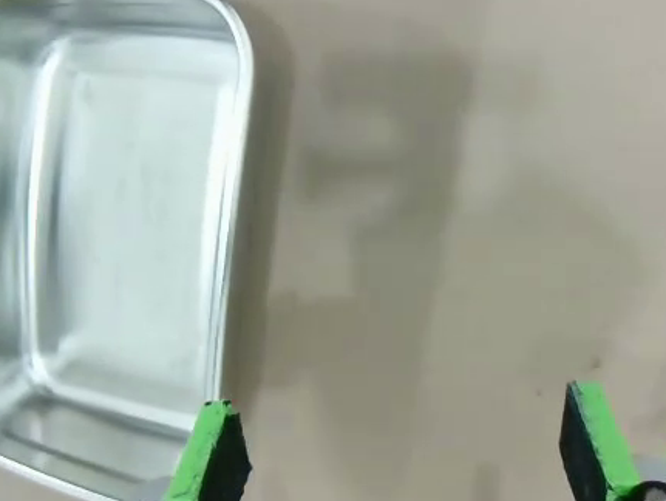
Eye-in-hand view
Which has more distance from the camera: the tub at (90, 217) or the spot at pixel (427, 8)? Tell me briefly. That would be the tub at (90, 217).
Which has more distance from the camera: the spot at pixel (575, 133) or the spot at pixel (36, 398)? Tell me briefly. That would be the spot at pixel (36, 398).
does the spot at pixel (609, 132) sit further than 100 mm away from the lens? yes
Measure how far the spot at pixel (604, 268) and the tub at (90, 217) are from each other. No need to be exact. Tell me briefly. They're about 214 mm apart.
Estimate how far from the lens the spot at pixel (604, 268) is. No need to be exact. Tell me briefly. 203 mm or so.
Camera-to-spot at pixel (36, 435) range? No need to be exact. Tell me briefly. Approximately 222 mm.
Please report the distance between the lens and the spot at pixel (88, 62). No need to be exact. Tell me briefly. Its depth is about 216 mm.
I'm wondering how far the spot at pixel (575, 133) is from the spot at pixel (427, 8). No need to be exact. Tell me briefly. About 73 mm apart.
